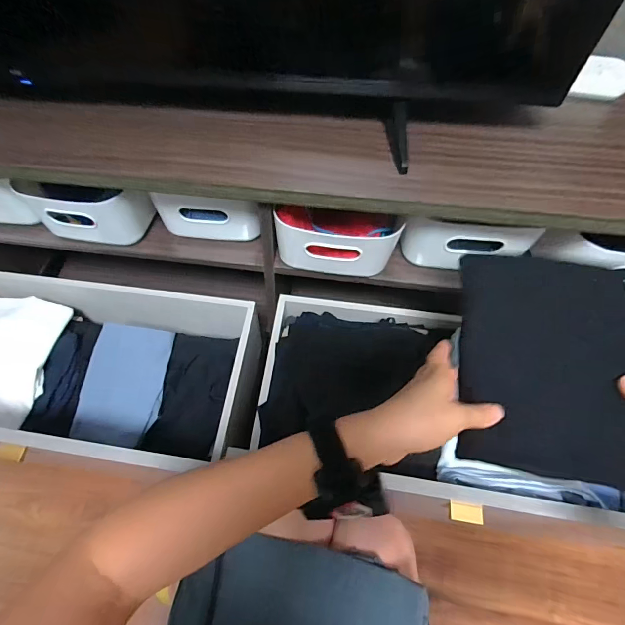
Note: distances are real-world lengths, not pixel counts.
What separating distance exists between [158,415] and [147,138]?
1.530ft

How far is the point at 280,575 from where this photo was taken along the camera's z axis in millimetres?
397

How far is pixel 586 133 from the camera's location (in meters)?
0.578

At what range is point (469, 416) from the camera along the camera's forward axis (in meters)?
0.299

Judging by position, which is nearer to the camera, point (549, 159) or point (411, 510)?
point (549, 159)

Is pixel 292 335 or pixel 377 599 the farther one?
pixel 292 335

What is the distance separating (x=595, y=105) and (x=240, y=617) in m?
0.838

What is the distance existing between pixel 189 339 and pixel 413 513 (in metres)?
0.558

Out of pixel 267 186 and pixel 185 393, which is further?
pixel 185 393

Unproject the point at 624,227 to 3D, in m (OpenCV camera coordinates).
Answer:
(0.371, -0.101, 0.495)

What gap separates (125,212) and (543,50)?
63.5 cm

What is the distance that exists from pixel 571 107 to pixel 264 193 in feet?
1.553

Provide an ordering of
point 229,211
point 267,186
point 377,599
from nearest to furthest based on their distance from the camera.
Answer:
point 377,599, point 267,186, point 229,211

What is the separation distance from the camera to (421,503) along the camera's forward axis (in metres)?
0.764

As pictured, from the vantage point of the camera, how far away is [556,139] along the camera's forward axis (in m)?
0.565

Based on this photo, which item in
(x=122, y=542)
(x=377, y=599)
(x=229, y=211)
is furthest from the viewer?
(x=229, y=211)

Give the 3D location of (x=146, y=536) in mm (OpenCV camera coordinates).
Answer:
(-107, 143, 229)

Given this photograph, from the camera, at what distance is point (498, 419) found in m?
0.329

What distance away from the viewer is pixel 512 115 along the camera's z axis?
0.573 m

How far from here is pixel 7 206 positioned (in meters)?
0.657

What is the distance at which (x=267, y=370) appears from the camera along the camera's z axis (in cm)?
64.7

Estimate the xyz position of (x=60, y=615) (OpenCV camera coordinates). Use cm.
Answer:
(-14.1, 16.9, 19.4)

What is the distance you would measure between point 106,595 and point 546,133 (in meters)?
0.712
